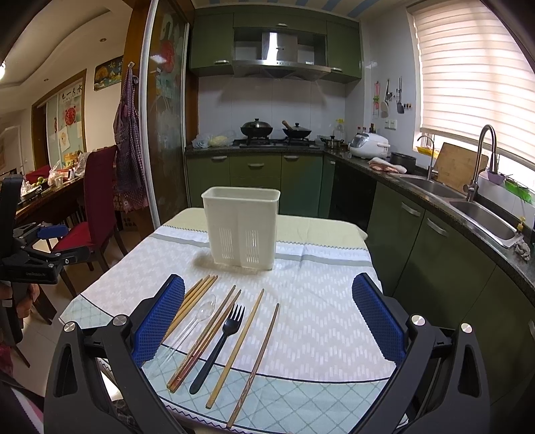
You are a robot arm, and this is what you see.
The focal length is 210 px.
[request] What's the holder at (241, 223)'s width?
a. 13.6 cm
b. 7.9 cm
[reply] a. 13.6 cm
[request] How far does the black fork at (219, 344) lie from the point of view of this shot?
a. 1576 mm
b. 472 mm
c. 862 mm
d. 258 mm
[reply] d. 258 mm
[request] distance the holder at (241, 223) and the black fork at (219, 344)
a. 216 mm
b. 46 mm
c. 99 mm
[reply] a. 216 mm
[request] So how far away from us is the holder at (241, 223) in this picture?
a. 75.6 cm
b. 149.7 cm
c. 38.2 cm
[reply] c. 38.2 cm
